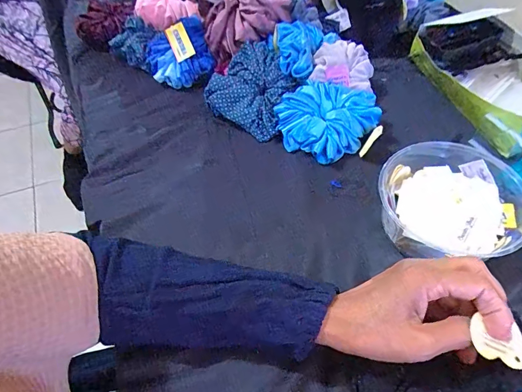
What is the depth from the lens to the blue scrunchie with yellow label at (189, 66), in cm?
57.8
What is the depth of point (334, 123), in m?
0.464
